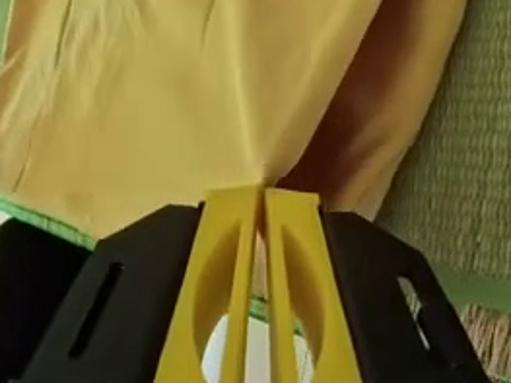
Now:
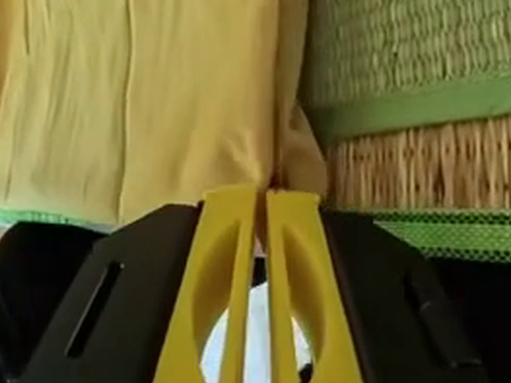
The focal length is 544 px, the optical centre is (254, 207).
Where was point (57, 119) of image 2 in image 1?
[94, 146]
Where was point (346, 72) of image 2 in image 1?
[430, 240]
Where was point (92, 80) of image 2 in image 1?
[149, 129]
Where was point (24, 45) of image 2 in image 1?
[60, 51]
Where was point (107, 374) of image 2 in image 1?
on the gripper
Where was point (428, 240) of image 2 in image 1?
out of view
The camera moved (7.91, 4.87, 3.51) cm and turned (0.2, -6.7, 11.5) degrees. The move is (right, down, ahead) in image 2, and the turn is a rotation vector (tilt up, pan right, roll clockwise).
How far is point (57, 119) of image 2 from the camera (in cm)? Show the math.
Same point in image 1: (94, 146)
Lens distortion: too large to triangulate
Depth ≈ 46.6 cm
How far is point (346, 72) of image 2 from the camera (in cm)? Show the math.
Same point in image 1: (430, 240)
Lens distortion: too large to triangulate
Depth ≈ 20.6 cm
